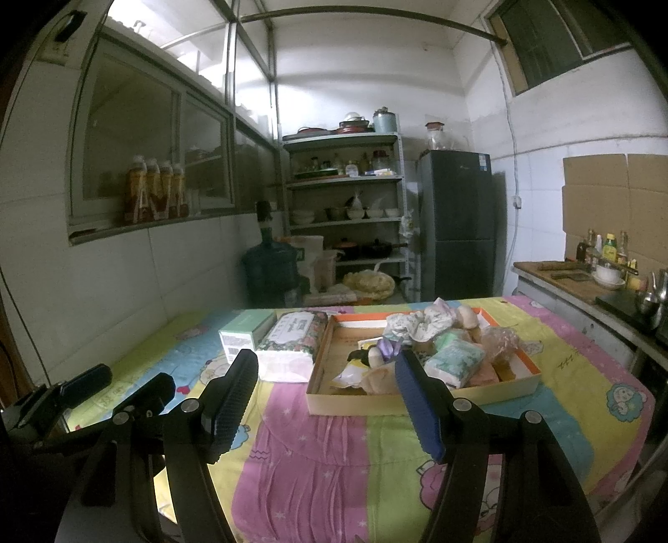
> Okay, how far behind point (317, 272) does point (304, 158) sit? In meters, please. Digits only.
0.60
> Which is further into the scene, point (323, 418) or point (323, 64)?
point (323, 64)
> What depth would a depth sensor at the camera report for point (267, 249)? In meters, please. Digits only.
1.16
